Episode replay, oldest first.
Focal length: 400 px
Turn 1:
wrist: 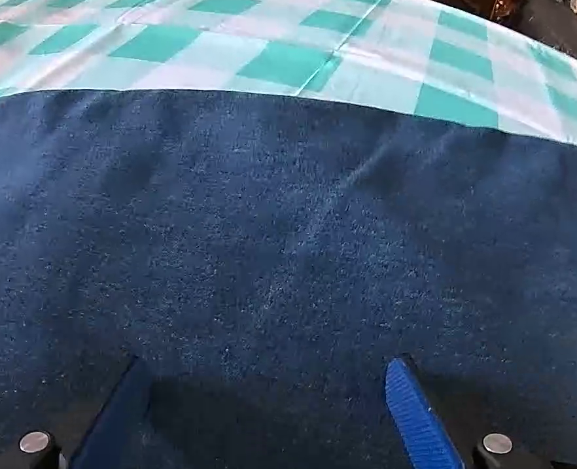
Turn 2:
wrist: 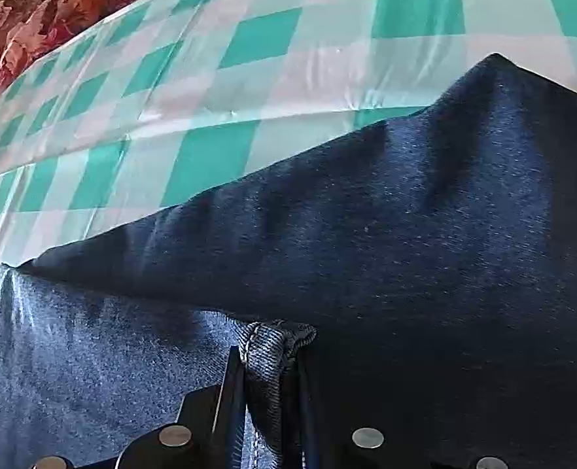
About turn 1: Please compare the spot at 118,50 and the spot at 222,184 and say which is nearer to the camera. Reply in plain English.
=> Going with the spot at 222,184.
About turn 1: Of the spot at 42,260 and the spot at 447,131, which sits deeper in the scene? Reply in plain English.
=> The spot at 447,131 is further.
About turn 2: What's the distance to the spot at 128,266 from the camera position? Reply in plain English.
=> 8.2 inches from the camera.
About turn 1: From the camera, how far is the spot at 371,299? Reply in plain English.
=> Its depth is about 5.3 inches.
